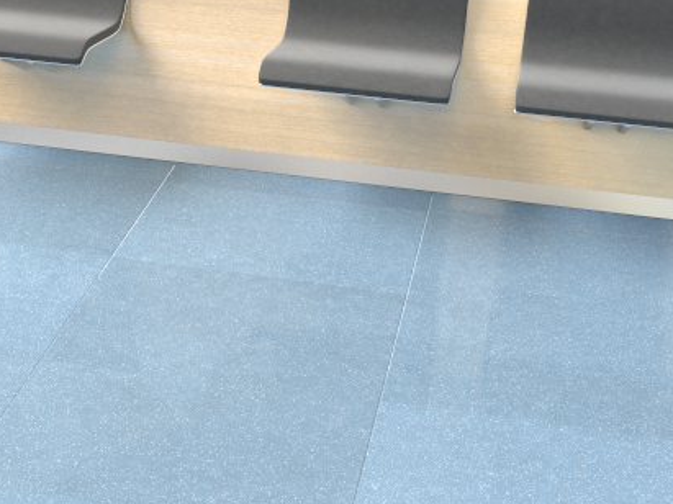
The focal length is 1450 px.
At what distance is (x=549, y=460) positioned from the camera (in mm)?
2901

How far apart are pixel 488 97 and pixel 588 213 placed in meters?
0.42

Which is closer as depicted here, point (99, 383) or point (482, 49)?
point (99, 383)

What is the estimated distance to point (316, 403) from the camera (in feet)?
9.97

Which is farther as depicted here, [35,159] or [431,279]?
[35,159]

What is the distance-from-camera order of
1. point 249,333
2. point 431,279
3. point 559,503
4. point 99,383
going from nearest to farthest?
point 559,503 → point 99,383 → point 249,333 → point 431,279

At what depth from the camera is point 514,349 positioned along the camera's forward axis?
3.29m

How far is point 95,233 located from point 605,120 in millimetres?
1312

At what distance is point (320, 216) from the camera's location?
387 cm

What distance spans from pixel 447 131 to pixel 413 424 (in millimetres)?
1273

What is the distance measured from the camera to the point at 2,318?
129 inches

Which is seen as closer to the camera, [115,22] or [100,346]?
[100,346]

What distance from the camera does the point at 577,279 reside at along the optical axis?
11.9 ft

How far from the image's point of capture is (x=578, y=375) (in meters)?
3.21

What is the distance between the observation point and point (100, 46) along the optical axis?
4150 millimetres

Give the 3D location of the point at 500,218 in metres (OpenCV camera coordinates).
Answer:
(0.44, -0.09, 3.93)

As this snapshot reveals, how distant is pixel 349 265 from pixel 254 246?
255 millimetres

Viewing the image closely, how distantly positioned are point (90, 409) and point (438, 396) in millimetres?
730

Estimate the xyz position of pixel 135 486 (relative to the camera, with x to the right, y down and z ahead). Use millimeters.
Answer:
(-381, 444, 2733)

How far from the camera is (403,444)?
9.58 feet

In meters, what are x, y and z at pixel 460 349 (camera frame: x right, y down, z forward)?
(0.28, 0.22, 3.28)

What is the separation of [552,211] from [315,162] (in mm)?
674

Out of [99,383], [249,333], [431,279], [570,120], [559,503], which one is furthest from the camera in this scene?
[570,120]
